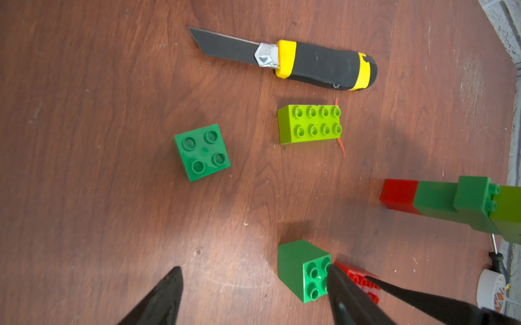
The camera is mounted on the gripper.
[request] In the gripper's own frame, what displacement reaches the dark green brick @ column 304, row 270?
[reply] 3.9 cm to the right, 4.9 cm down, 3.5 cm forward.
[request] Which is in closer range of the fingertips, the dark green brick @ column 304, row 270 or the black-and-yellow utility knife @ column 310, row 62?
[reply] The dark green brick.
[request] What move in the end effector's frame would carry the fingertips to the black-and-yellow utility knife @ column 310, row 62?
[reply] 5.1 cm to the right, 9.4 cm up, 13.7 cm forward.
